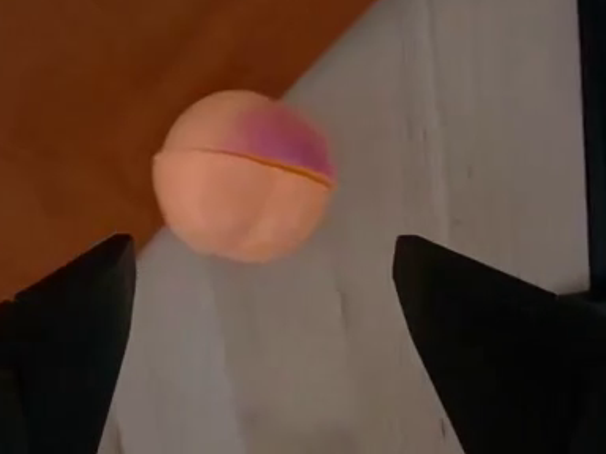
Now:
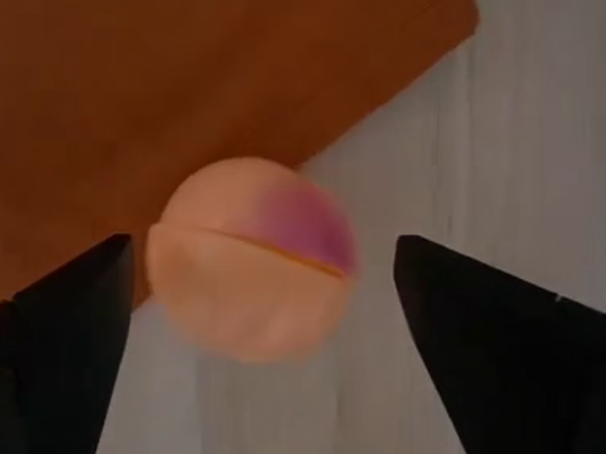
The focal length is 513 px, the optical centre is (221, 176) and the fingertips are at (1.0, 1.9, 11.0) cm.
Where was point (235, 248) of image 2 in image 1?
[223, 161]
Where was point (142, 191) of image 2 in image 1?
[146, 126]
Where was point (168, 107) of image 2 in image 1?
[159, 54]
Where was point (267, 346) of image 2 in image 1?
[260, 243]
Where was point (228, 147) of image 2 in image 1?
[215, 83]
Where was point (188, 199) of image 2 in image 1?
[184, 129]
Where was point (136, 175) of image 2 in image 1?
[139, 114]
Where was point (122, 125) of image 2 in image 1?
[122, 73]
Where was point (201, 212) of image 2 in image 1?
[195, 139]
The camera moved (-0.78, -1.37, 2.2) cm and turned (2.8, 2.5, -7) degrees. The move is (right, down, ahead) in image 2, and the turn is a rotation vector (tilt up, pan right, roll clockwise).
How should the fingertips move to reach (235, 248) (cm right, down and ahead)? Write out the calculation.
In image 1: (223, 161)
Lens distortion: small
Without the rotation = (223, 161) rotated by (-2.8, -2.5, 7) degrees = (201, 185)
Shift in y = 185 − 248 = -63 px
Pixels from centre = 185 − 176 = 9 px
Depth = (focal length × move down − pixels from centre × move ahead) / shift = (513 × (-1.37) − 9 × 2.2) / (-63) = (-702.81 − 19.8) / (-63) = -722.61 / (-63) = 11.5 cm
Right of the camera = (x − centre x) × depth / focal length = (235 − 221) × 11.5 / 513 = 0.3 cm
Down from the camera = (y − centre y) × depth / focal length = (248 − 176) × 11.5 / 513 = 1.6 cm
Offset = (right, down, depth) − fingertips = (0.3, 1.6, 11.5) − (1.0, 1.9, 11.0) = (-0.7, -0.3, 0.5) cm
Between the fingers? maybe
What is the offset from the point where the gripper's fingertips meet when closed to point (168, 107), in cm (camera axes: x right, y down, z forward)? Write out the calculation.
In image 1: (159, 54)
Lens distortion: small
Without the rotation = (159, 54) rotated by (-2.8, -2.5, 7) degrees = (151, 72)
Shift in y = 72 − 107 = -35 px
Pixels from centre = 72 − 176 = -104 px
Depth = (focal length × move down − pixels from centre × move ahead) / shift = (513 × (-1.37) − (-104) × 2.2) / (-35) = (-702.81 − (-228.8)) / (-35) = -474.01 / (-35) = 13.5 cm
Right of the camera = (x − centre x) × depth / focal length = (168 − 221) × 13.5 / 513 = -1.4 cm
Down from the camera = (y − centre y) × depth / focal length = (107 − 176) × 13.5 / 513 = -1.8 cm
Offset = (right, down, depth) − fingertips = (-1.4, -1.8, 13.5) − (1.0, 1.9, 11.0) = (-2.4, -3.7, 2.5) cm
Between the fingers? no
